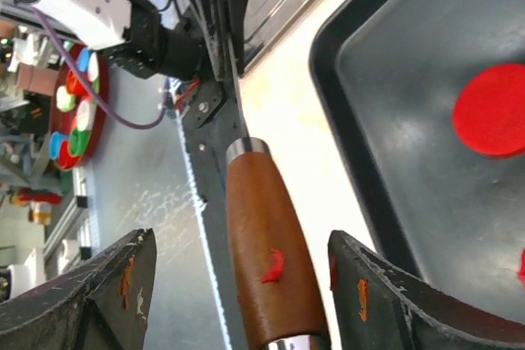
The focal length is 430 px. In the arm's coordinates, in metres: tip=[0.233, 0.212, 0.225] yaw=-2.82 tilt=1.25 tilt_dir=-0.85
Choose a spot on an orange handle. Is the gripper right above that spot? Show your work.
Orange handle: at (280, 305)
Where the gripper would land: (486, 252)
Error right in the picture ≈ 0.032 m (measured in the arm's xy plane; from this camera angle, the point appears left of the landing spot)
Error up in the picture ≈ -0.019 m
Picture right, in the arm's axes = (cos(yaw), sin(yaw)) = (cos(-2.82), sin(-2.82)) = (-0.949, -0.316)
Picture up, in the arm's axes = (-sin(yaw), cos(yaw)) = (0.316, -0.949)
Move = error right × picture right + error up × picture up = 0.032 × (-0.949, -0.316) + (-0.019) × (0.316, -0.949) = (-0.036, 0.008) m
Target = tip + move = (0.233, 0.212) + (-0.036, 0.008) = (0.197, 0.220) m
Length of the move = √((-0.036)² + 0.008²) = 0.037 m
Lined up (within 0.02 m)? 0.037 ≥ 0.02, so no
